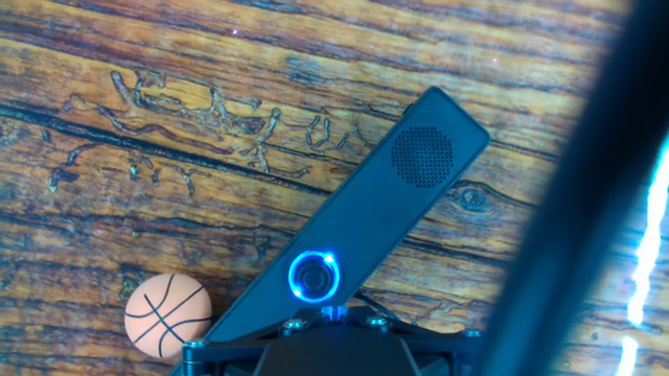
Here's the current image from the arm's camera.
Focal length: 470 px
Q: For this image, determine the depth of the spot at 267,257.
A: 38.7 centimetres.
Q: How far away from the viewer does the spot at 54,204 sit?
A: 37.6 centimetres.
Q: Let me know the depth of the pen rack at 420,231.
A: Pen rack not found.
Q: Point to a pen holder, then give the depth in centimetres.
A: Not visible.
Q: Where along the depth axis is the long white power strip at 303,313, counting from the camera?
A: Not visible.
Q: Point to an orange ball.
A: 167,315
